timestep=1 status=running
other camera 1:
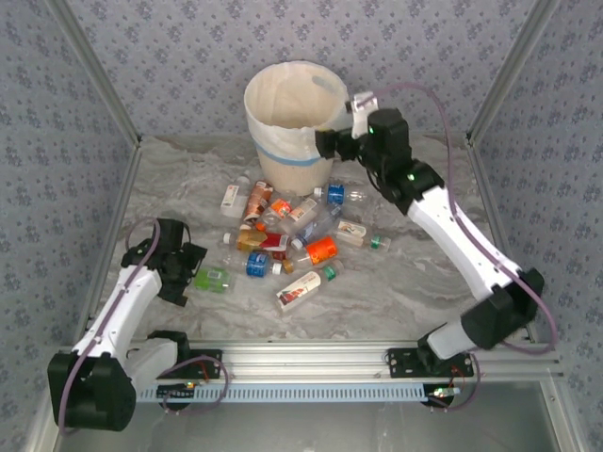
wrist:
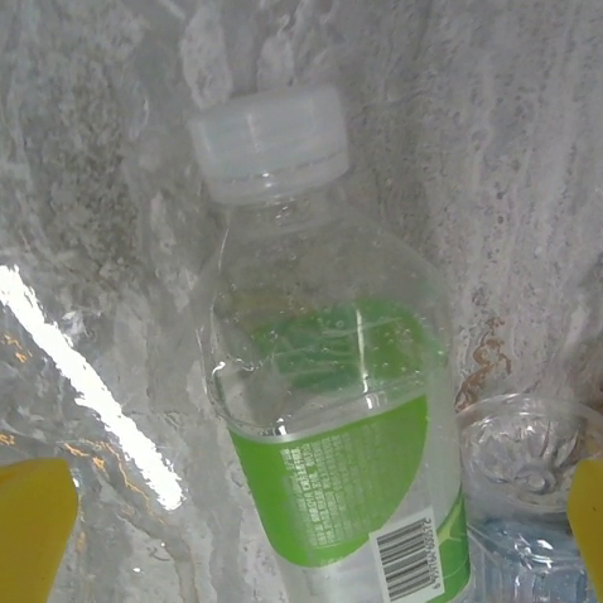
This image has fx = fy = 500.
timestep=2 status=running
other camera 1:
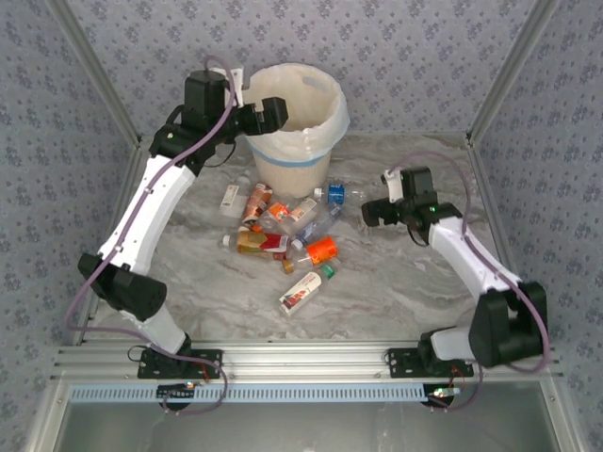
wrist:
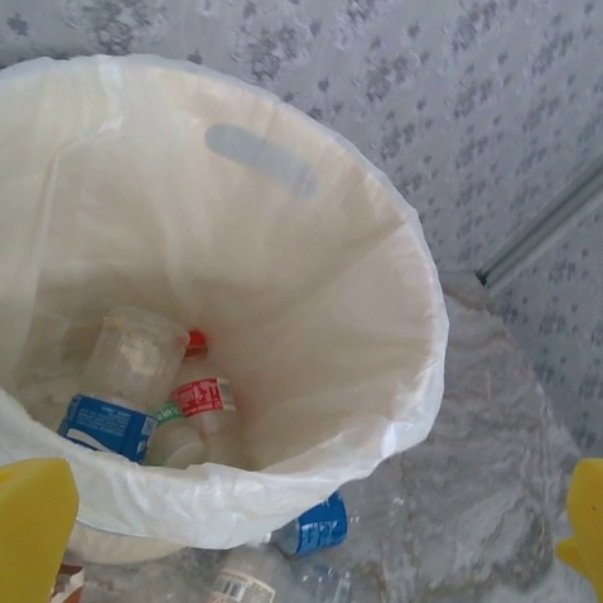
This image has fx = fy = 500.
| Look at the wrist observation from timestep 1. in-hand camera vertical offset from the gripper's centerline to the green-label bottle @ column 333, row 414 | 0.2 in up |
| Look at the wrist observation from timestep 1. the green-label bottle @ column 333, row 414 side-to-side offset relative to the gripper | 0.1 in to the right |
